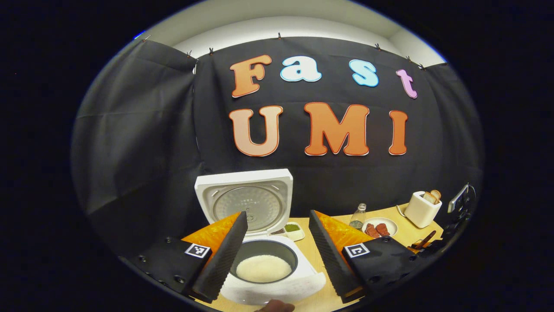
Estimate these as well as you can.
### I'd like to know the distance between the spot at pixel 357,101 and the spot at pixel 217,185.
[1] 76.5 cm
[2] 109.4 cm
[1]

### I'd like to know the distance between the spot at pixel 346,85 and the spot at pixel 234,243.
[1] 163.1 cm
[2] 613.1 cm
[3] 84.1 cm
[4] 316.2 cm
[3]

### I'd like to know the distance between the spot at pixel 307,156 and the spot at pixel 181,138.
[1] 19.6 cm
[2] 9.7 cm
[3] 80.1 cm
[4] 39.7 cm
[3]

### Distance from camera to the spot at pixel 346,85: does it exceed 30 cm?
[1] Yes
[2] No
[1]

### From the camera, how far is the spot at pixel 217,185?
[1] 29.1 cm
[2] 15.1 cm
[1]

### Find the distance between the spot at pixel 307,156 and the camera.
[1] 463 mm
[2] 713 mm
[2]

